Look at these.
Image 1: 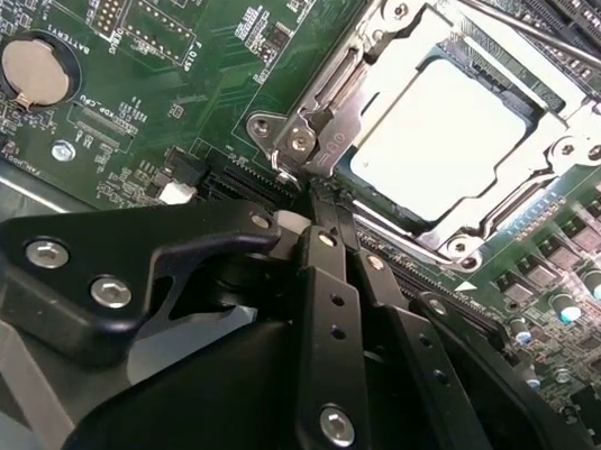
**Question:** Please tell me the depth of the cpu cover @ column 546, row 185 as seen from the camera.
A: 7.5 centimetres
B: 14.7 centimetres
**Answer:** B

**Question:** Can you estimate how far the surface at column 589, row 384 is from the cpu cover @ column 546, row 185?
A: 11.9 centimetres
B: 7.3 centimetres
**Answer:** A

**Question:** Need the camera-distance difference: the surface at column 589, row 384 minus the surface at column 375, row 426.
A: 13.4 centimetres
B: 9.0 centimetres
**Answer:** A

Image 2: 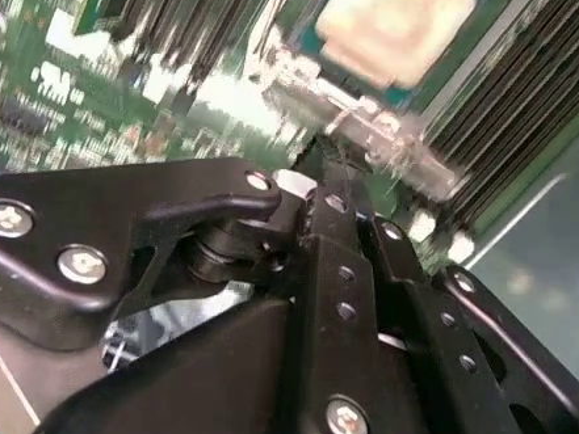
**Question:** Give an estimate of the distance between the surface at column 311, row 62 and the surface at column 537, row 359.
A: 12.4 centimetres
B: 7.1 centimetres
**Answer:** A

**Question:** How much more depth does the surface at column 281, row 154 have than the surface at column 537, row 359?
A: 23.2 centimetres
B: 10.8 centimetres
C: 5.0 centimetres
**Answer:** B

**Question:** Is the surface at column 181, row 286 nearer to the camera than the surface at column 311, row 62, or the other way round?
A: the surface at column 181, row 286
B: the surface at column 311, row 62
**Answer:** A

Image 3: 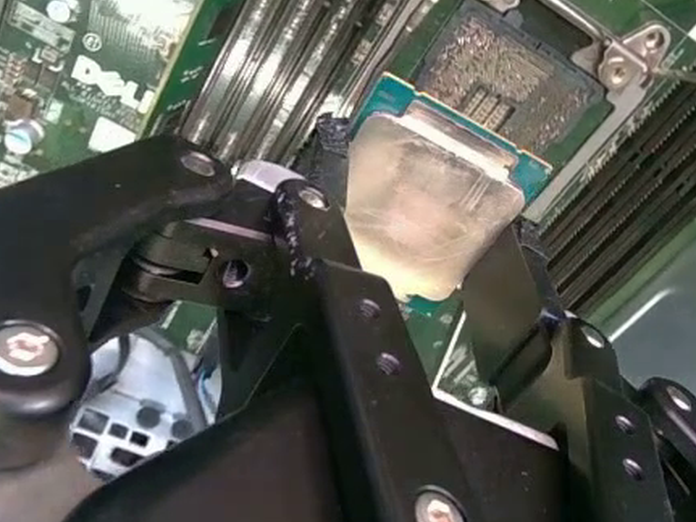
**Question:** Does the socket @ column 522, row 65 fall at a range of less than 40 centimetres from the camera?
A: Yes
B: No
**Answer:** A

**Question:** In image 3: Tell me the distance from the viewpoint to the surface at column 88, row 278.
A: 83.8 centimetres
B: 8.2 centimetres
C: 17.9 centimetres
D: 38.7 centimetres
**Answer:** B

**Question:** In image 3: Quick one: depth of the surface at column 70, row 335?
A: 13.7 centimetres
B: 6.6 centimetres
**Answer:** B

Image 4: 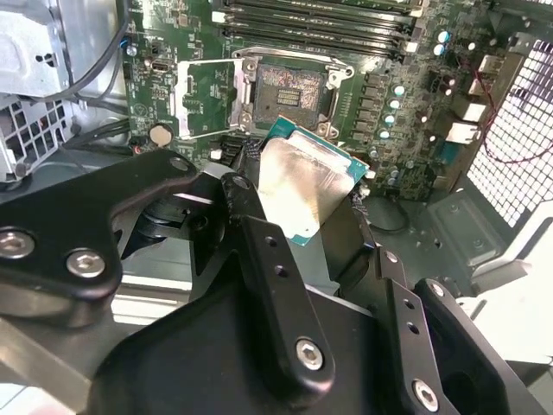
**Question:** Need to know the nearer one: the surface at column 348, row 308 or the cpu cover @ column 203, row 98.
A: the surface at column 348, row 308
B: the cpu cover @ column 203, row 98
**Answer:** A

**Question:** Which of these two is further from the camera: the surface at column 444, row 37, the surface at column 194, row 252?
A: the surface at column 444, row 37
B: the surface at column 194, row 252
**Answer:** A

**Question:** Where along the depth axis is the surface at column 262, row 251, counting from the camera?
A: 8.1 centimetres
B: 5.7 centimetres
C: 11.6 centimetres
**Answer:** A

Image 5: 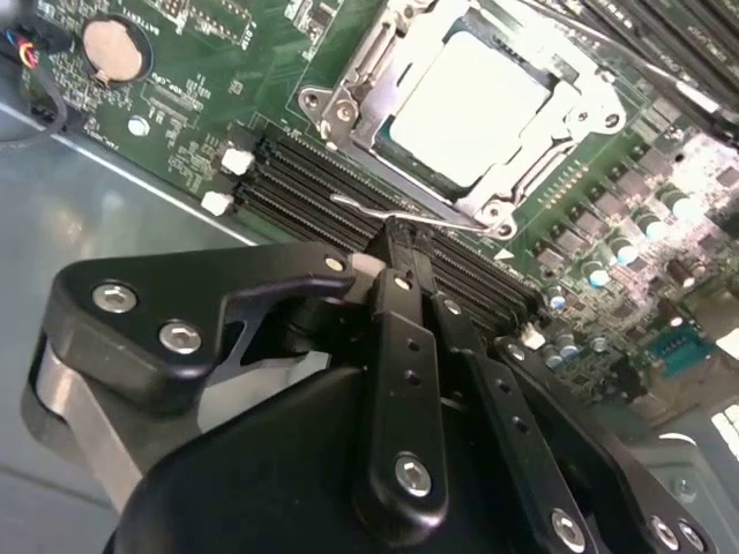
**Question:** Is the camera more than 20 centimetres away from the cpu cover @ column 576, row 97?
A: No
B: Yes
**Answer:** A

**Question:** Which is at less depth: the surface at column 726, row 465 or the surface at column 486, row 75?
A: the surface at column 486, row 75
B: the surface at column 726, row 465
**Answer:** A

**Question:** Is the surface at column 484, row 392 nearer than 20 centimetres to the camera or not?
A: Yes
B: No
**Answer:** A

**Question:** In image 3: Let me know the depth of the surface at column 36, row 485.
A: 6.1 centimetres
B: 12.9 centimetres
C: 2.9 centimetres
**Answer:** A

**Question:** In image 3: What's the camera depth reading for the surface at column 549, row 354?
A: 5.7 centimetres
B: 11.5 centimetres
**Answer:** B

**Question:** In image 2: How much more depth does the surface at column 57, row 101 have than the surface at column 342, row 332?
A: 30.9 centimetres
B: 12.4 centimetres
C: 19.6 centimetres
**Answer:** B

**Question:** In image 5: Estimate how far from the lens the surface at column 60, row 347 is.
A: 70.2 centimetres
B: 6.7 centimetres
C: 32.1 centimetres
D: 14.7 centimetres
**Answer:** B

